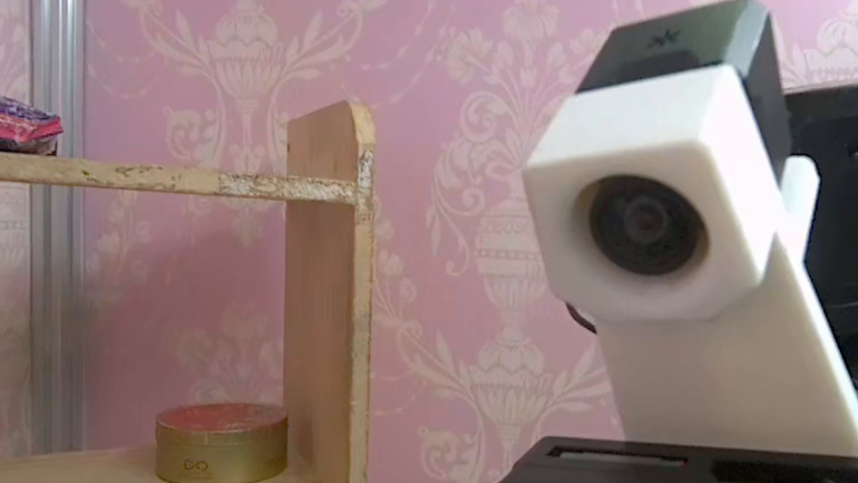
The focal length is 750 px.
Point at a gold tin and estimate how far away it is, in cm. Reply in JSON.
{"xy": [218, 442], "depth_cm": 55.7}
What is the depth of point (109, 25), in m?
0.750
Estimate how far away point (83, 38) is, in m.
0.755
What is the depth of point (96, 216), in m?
0.773
